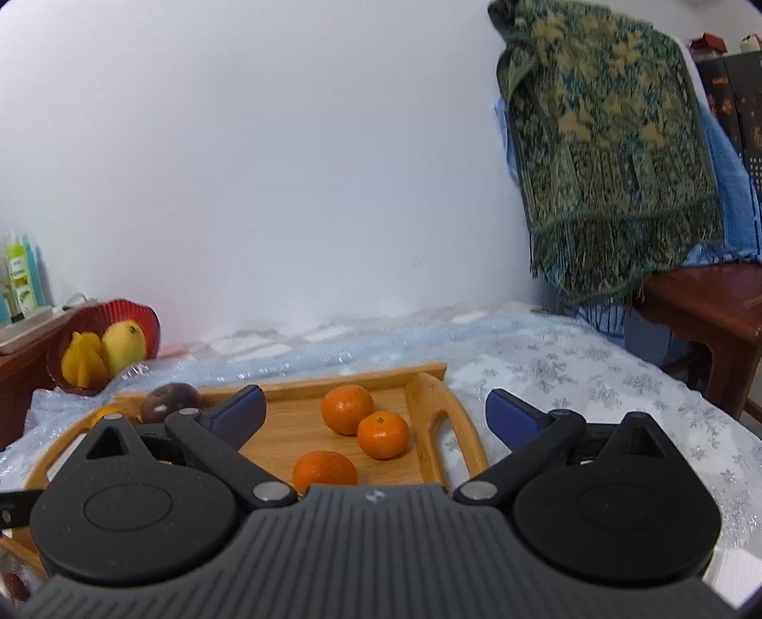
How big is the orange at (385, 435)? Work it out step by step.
Real size ≈ 3.7 cm
Opposite edges: (357, 435), (409, 435)
Size in the image = 409 - 357 = 52 px
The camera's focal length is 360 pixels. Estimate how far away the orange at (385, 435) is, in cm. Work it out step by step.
Depth = focal length * real size / size in the image = 360 * 3.7 / 52 = 25.6 cm
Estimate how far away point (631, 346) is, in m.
0.56
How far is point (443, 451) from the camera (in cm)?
23.4
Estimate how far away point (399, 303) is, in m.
0.70
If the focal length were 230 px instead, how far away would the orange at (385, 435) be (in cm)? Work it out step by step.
Depth = focal length * real size / size in the image = 230 * 3.7 / 52 = 16.4 cm
